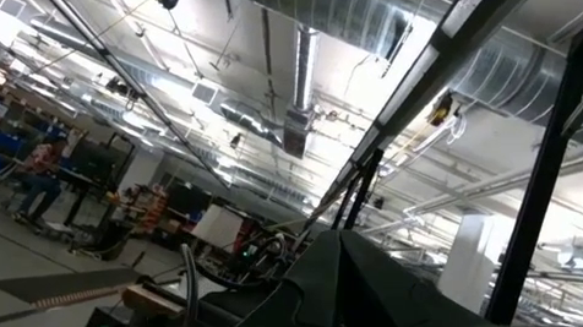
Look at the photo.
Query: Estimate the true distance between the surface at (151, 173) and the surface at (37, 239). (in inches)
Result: 62.7 in
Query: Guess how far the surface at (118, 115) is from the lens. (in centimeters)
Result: 573.8 cm
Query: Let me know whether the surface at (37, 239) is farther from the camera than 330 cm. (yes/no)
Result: yes
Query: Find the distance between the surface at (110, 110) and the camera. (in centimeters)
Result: 571.7 cm
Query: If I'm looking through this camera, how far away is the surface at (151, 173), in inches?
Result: 224.5 in
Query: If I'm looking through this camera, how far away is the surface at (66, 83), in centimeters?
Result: 564.1 cm
